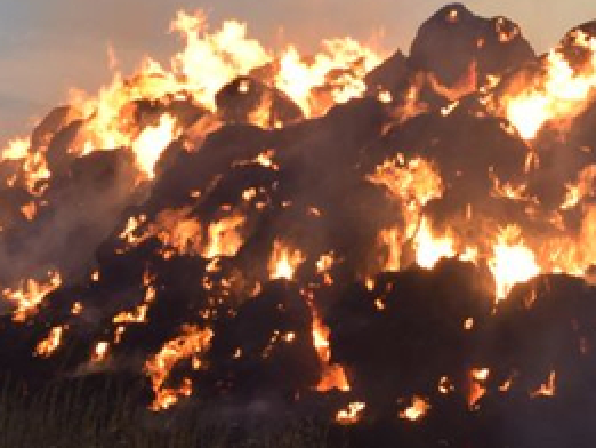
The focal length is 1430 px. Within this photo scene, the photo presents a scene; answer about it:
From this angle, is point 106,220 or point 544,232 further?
point 106,220

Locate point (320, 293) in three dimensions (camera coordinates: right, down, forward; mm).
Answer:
(262, 791, 16285)

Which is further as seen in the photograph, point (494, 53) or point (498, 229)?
point (494, 53)

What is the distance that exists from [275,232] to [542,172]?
3342 millimetres

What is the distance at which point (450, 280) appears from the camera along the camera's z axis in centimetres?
1524

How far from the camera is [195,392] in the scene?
15802 millimetres

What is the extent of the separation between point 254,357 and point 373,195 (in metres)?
2.47

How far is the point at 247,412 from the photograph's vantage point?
598 inches

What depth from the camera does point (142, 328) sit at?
16.7m

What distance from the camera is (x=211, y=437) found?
1490 cm

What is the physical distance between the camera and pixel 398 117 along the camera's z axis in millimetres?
18599

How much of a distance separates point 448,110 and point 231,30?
18.3 ft

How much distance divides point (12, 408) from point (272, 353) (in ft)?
10.1

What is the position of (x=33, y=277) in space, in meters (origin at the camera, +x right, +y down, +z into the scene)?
(-3.61, 0.74, 19.92)

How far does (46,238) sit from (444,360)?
7687mm

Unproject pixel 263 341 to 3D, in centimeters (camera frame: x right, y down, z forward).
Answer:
(-37, 129, 1575)

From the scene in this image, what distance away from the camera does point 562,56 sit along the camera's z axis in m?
19.1

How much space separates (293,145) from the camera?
1825 centimetres

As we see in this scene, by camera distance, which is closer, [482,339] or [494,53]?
[482,339]

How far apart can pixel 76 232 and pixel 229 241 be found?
3.47 m

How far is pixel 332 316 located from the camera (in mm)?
15606
